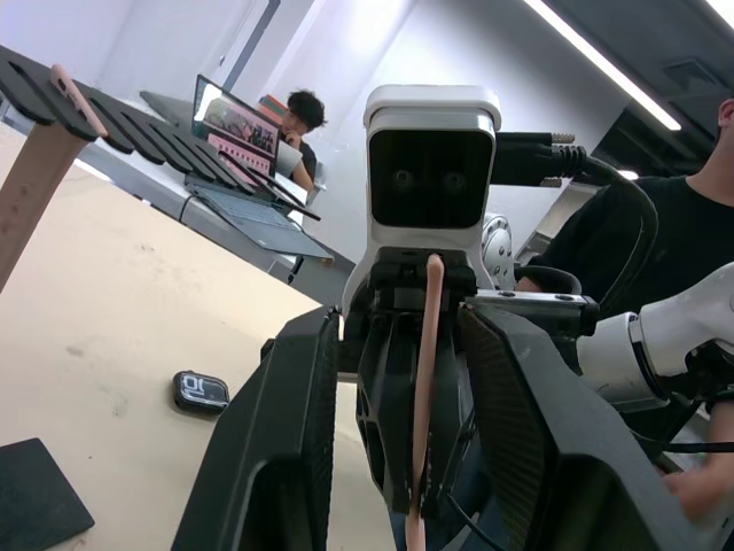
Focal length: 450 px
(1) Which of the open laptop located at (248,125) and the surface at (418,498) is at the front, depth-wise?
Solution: the surface at (418,498)
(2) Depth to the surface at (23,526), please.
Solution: 18.6 centimetres
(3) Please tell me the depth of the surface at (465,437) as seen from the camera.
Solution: 10.2 centimetres
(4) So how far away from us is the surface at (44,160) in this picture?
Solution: 12.5 centimetres
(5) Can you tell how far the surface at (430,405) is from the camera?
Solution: 10.0 centimetres
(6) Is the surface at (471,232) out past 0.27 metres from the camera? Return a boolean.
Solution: false
